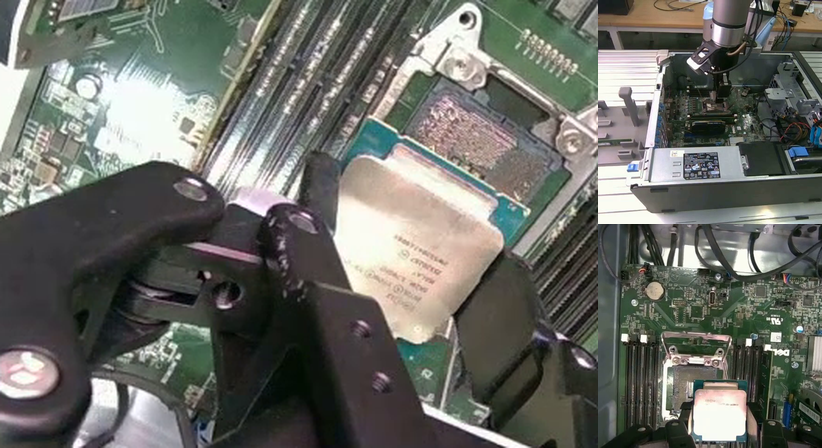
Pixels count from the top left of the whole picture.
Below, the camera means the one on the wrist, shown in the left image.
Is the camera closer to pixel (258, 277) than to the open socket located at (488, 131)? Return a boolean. True
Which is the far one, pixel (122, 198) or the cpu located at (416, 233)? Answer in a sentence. Depth comparison of pixel (122, 198) and the cpu located at (416, 233): the farther is the cpu located at (416, 233).
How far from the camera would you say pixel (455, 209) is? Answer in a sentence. The distance from the camera to pixel (455, 209) is 141 mm.
